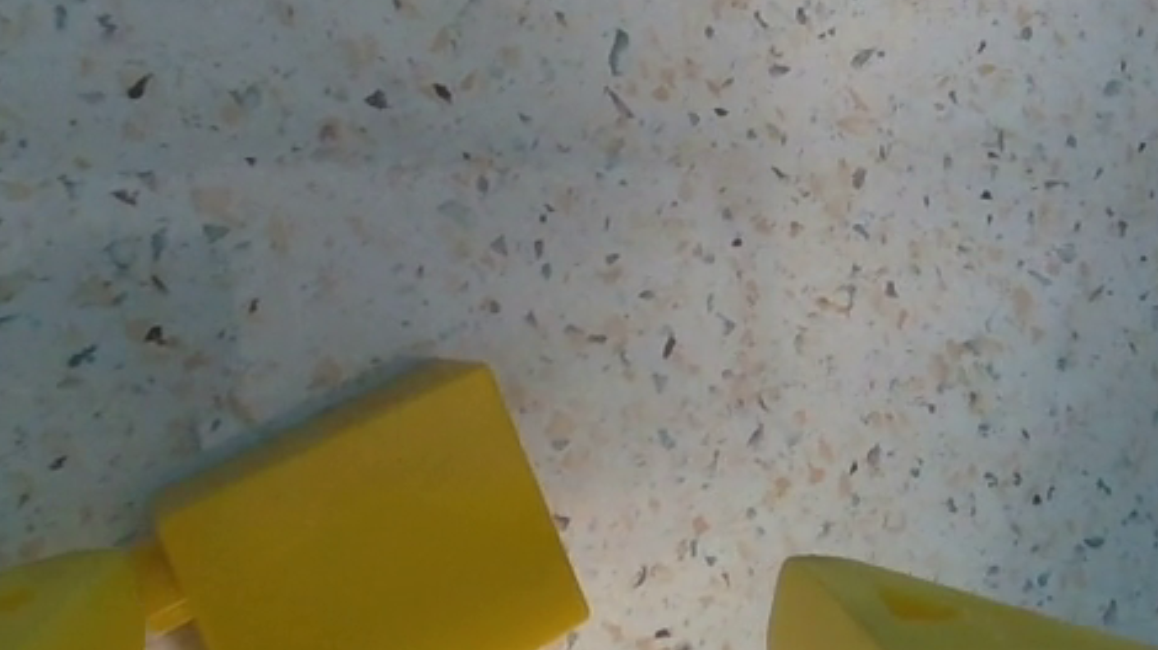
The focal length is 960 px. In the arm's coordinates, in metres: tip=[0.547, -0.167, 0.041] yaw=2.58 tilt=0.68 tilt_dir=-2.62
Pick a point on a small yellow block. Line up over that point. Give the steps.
Small yellow block: at (368, 557)
Going straight down, the gripper lands at: (426, 583)
Gap right in the image: about -0.007 m
Gap up in the image: about 0.003 m
Image right, in the arm's axes = (cos(yaw), sin(yaw)) = (cos(2.58), sin(2.58)) = (-0.846, 0.533)
Image up, in the arm's axes = (-sin(yaw), cos(yaw)) = (-0.533, -0.846)
Move = gap right * image right + gap up * image up = -0.007 * (-0.846, 0.533) + 0.003 * (-0.533, -0.846) = (0.004, -0.006) m
New position = tip + move = (0.547, -0.167) + (0.004, -0.006) = (0.551, -0.173) m
Length of the move = sqrt(0.004^2 + (-0.006)^2) = 0.007 m
Lined up already (within 0.02 m)? 0.007 < 0.02, so yes
